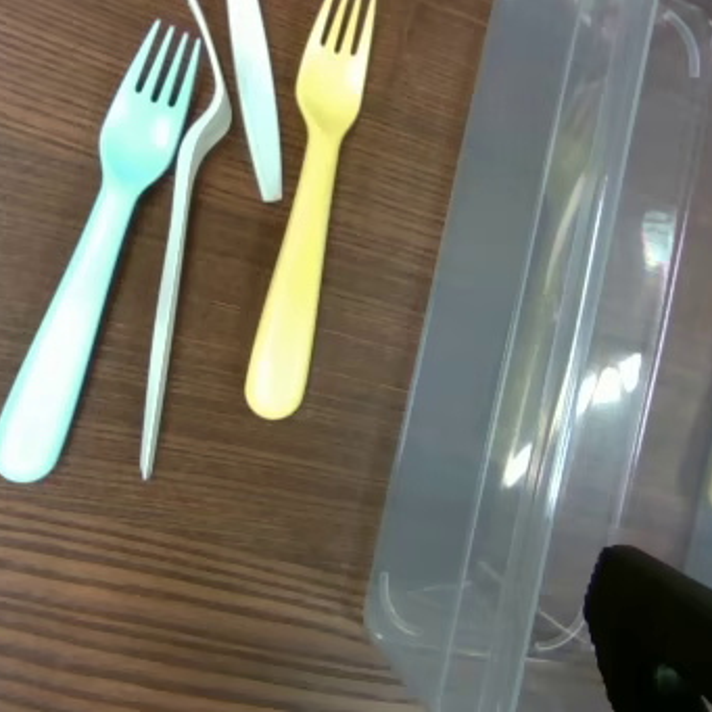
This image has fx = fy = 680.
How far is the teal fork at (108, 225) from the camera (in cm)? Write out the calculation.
True size: about 15.4 cm
Edge pixels: (18, 481), (169, 56)
Size in pixels = sqrt((169 - 18)^2 + (481 - 56)^2) = 451 px
Depth = focal length * true size / size in pixels = 680 * 15.4 / 451 = 23.2 cm
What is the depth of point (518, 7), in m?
0.275
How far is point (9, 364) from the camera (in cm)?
22.5
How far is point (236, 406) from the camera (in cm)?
24.6
